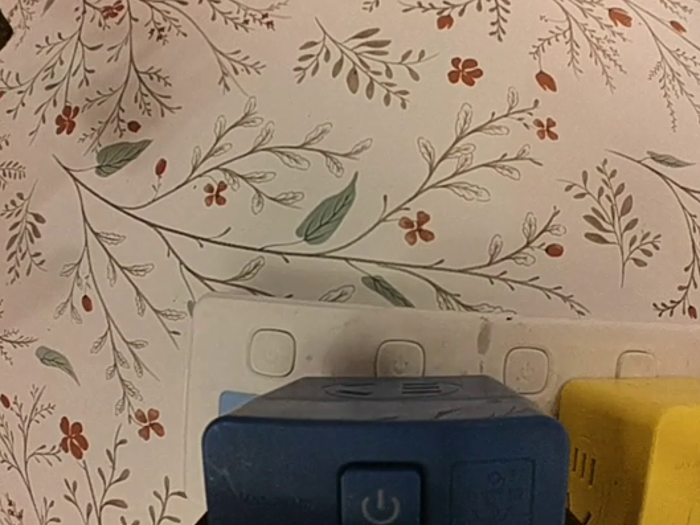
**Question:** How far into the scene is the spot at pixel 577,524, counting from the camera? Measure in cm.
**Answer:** 6.6cm from the camera.

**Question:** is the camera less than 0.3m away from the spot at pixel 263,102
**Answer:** Yes

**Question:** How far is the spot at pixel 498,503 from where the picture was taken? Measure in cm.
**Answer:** About 6.0cm from the camera.

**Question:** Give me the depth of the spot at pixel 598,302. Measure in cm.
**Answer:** Estimated at 16.7cm.

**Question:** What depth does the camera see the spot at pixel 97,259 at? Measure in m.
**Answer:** 0.189m from the camera.

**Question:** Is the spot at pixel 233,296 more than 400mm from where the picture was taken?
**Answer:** No

